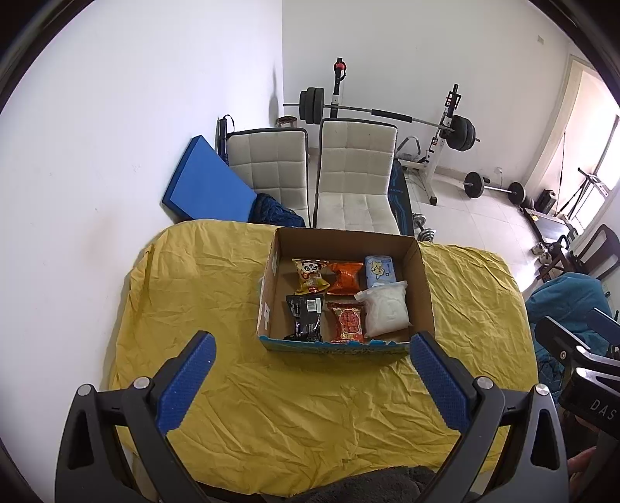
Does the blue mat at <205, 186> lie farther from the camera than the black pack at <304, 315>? Yes
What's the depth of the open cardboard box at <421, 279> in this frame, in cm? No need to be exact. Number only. 46
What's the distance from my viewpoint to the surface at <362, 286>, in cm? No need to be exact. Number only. 53
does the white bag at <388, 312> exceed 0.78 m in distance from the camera No
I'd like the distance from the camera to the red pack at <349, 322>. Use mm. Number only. 462
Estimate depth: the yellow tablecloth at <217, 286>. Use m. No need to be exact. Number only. 0.53
